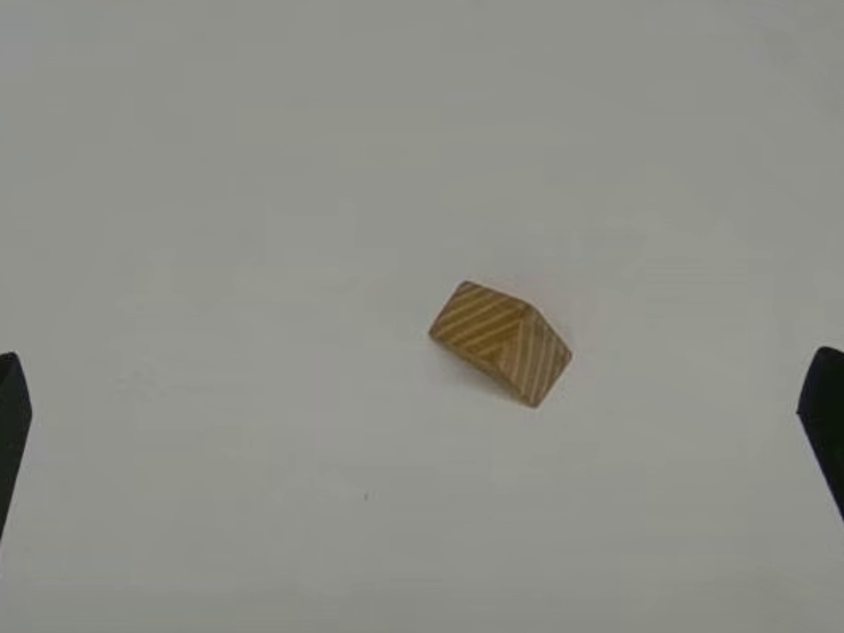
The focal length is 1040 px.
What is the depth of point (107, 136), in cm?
38.1
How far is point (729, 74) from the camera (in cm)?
38.7
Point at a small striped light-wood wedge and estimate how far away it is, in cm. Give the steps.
Position in the image: (499, 342)
Endpoints: (449, 299), (558, 377)
Span in pixels = √((558 − 449)² + (377 − 299)²) = 134 px
Physical span ≈ 4.8 cm
Depth = focal length × physical span / span in pixels = 1040 × 4.8 / 134 = 37.3 cm
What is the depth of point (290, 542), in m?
0.37
